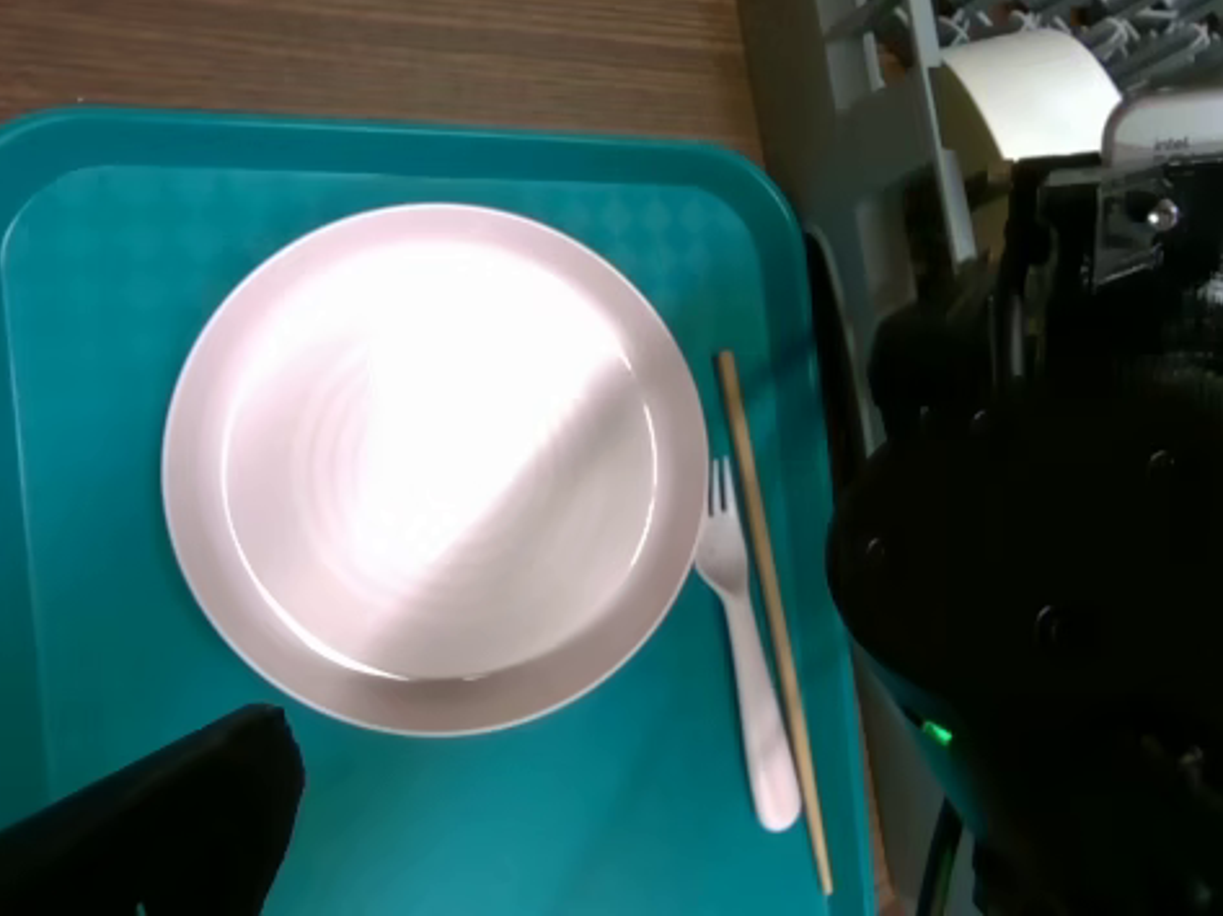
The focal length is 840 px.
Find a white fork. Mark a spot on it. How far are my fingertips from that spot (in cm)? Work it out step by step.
Where the fingertips would meet: pixel (692, 749), depth ≈ 9.5 cm
White fork: pixel (725, 557), depth ≈ 34.7 cm
Ahead = object depth - fingertip depth = 34.7 - 9.5 = 25.2 cm
Right of the fingertips ≈ 1.1 cm
Down from the fingertips ≈ 1.0 cm
Straight-line distance = √(ahead² + right² + down²) = √(25.2² + 1.1² + 1.0²) = 25.2 cm
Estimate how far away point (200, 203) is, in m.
0.286
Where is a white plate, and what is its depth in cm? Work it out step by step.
Position in the image: (435, 451)
Edge pixels: (164, 469), (704, 469)
Size in the image = 704 - 164 = 540 px
Physical size ≈ 18.4 cm
Distance from the camera = focal length × physical size / size in the image = 840 × 18.4 / 540 = 28.6 cm
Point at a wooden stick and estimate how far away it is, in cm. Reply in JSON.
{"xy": [725, 360], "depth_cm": 35.5}
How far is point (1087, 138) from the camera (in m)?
0.275
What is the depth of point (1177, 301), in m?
0.157
